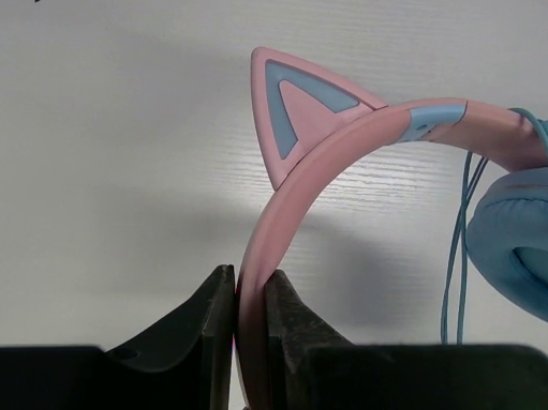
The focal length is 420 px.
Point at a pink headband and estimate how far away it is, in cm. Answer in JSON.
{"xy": [312, 137], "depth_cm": 14.9}
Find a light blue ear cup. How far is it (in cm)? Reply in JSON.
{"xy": [515, 247], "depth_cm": 16.6}
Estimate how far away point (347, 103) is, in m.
0.154
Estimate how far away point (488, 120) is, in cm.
15.8
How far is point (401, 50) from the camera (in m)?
0.302
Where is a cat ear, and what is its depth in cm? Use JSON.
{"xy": [302, 101], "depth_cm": 15.1}
